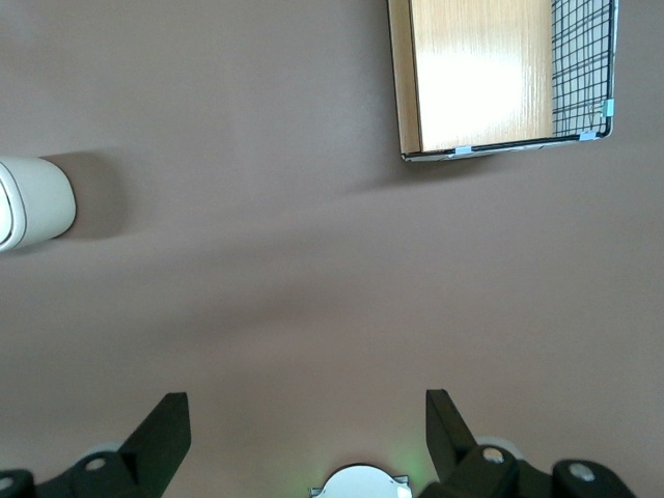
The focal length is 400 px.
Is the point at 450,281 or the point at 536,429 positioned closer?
the point at 450,281

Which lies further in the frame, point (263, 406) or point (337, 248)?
point (263, 406)

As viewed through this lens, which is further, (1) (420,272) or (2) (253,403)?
(2) (253,403)

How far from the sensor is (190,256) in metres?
0.650

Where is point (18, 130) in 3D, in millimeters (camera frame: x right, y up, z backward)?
(-483, 181, -600)

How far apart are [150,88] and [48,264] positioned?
1.096 ft

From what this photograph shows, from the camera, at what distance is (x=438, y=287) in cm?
66.9

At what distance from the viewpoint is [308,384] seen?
0.705 m

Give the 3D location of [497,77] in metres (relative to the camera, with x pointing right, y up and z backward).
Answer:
(0.190, 0.204, -0.469)

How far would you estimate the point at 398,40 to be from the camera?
0.553m

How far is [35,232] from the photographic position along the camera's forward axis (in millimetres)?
551

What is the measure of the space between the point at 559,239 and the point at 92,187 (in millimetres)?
754

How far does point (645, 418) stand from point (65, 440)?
1.067 metres

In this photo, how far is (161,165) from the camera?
2.023 feet

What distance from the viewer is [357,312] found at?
2.220 ft

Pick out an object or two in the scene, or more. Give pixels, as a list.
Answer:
- wood-and-wire box (498, 73)

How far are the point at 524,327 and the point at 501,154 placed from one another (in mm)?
299

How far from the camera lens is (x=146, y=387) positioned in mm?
702
